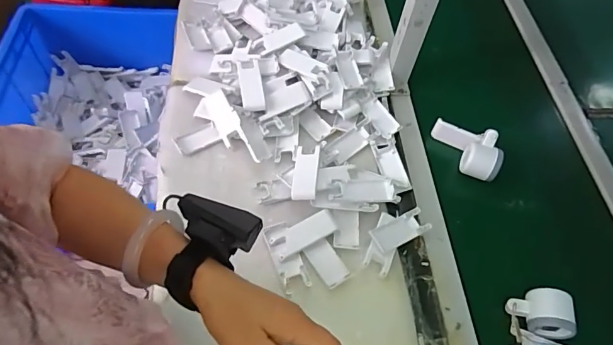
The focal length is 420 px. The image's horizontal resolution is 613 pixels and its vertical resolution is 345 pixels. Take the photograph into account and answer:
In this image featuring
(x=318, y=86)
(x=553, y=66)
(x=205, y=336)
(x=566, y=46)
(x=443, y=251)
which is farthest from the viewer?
(x=566, y=46)

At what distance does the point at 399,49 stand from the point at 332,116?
6.75 inches

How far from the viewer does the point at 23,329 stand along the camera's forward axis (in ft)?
0.802

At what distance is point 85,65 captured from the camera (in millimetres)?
1054

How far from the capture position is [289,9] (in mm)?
863

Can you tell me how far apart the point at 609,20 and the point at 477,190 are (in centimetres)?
74.2

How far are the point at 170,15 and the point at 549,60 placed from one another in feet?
2.742

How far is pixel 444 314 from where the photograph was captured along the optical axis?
60.6 cm

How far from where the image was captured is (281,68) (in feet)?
2.457

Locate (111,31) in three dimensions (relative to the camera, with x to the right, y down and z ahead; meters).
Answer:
(-0.465, -0.336, 1.014)

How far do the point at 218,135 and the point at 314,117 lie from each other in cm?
17.2

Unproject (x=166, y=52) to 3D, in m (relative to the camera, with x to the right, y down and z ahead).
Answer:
(-0.340, -0.291, 1.032)

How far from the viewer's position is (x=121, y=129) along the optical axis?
923 millimetres

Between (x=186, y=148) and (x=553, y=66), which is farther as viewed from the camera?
(x=553, y=66)

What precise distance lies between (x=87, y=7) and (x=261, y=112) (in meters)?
0.570

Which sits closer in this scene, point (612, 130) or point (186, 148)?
point (186, 148)

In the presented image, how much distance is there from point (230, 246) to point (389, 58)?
553mm

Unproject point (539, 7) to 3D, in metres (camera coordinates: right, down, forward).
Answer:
(0.676, -0.477, 1.231)

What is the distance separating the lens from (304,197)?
2.129 feet

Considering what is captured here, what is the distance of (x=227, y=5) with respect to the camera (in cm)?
86.6

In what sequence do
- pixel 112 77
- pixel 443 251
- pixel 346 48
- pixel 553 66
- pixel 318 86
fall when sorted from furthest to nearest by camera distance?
1. pixel 112 77
2. pixel 553 66
3. pixel 346 48
4. pixel 318 86
5. pixel 443 251

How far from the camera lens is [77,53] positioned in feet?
3.429
